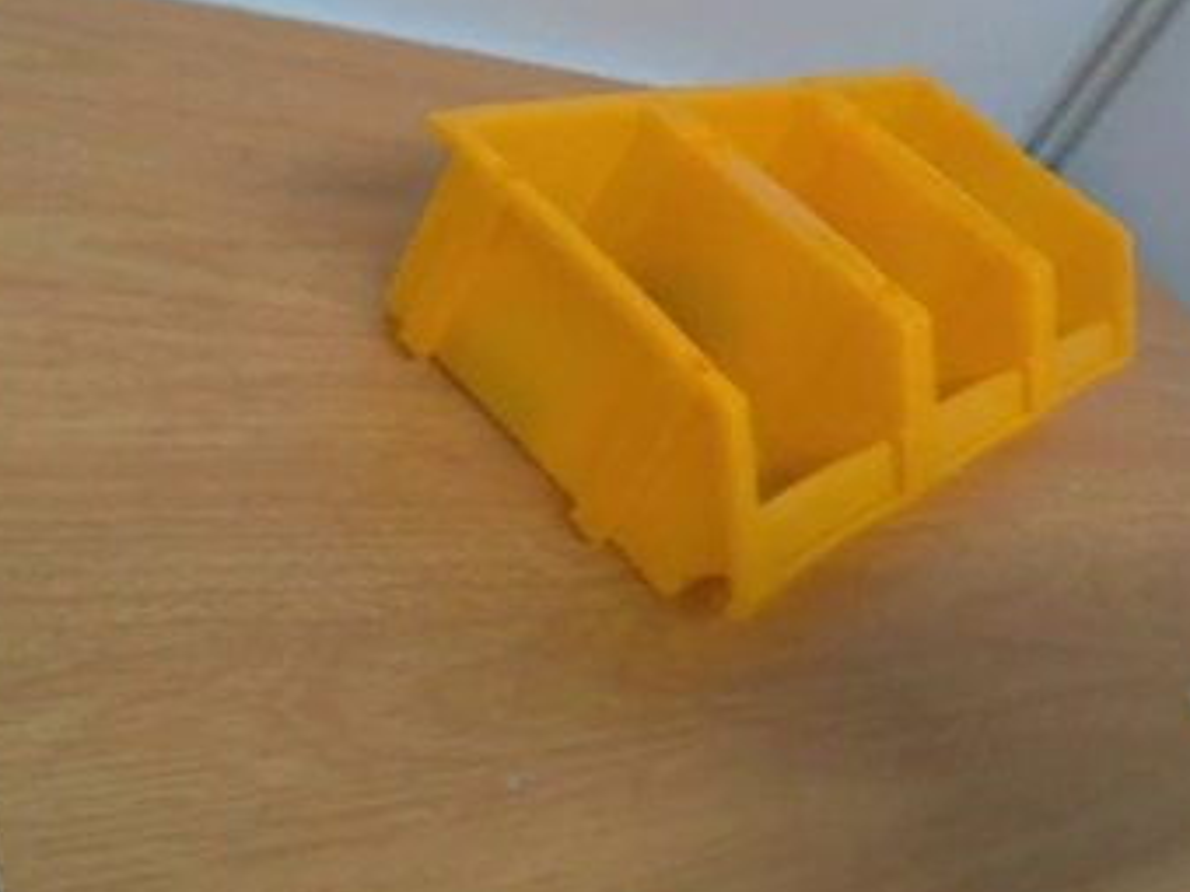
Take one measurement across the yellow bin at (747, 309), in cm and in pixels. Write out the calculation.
Physical size: about 18.0 cm
Edges: (634, 92), (905, 500)
Size in the image = sqrt((905 - 634)^2 + (500 - 92)^2) = 490 px
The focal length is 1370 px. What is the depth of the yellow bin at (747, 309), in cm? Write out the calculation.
Distance from the camera = focal length * physical size / size in the image = 1370 * 18.0 / 490 = 50.3 cm
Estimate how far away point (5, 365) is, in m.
0.382
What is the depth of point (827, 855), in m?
0.381
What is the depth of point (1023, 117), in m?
0.958
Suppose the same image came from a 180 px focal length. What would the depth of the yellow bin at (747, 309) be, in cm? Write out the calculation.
Distance from the camera = focal length * physical size / size in the image = 180 * 18.0 / 490 = 6.6 cm
